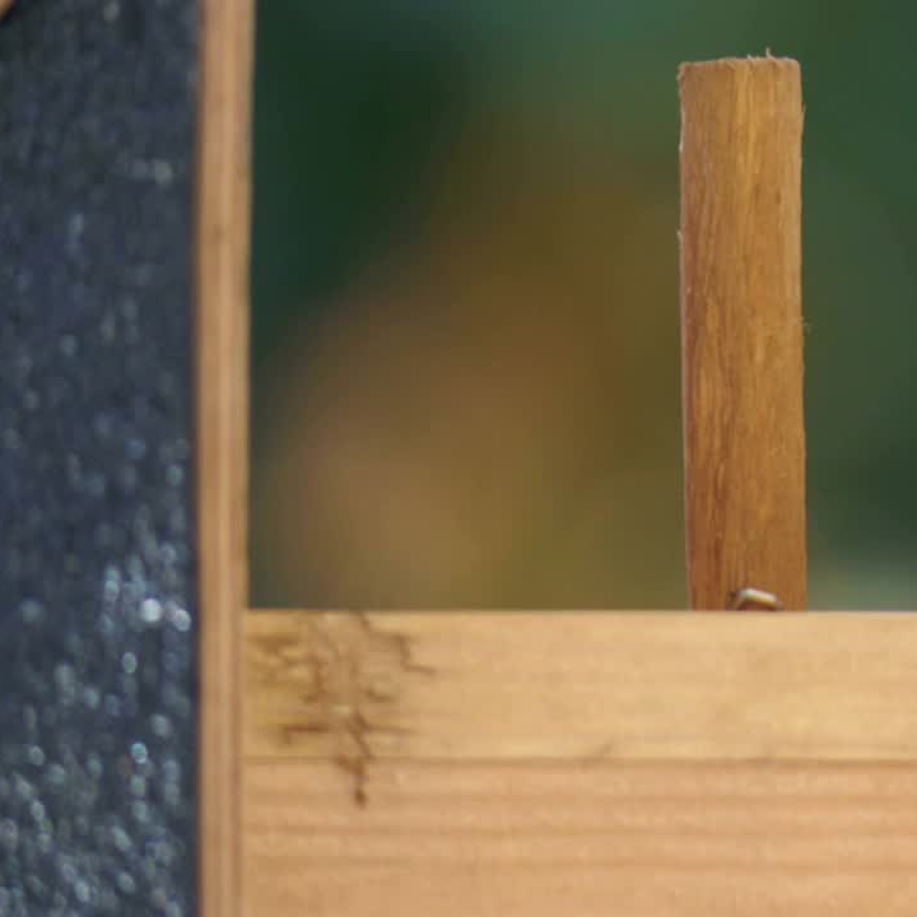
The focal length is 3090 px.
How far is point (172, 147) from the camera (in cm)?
41.0
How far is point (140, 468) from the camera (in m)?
0.41
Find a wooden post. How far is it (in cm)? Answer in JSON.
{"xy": [743, 331], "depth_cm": 49.3}
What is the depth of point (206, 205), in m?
0.41
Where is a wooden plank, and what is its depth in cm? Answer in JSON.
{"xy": [848, 685], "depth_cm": 42.3}
